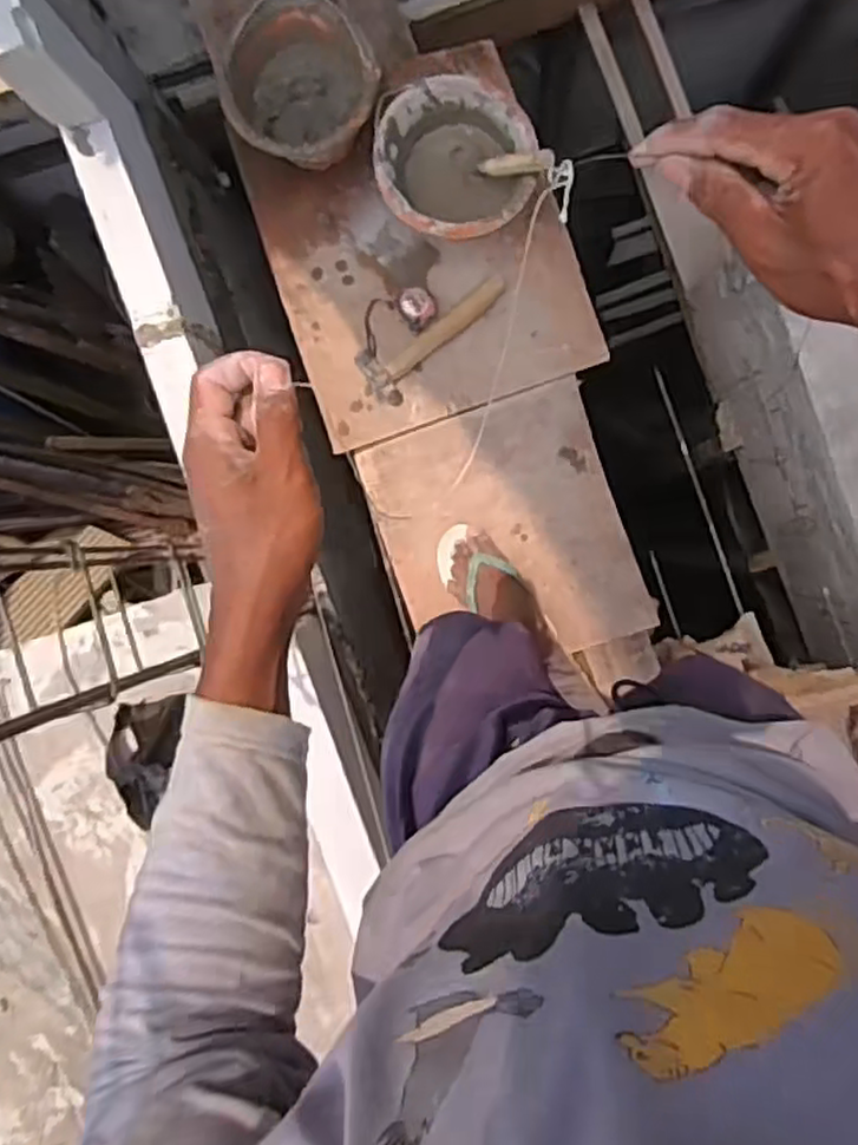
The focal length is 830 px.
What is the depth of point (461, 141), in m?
1.323
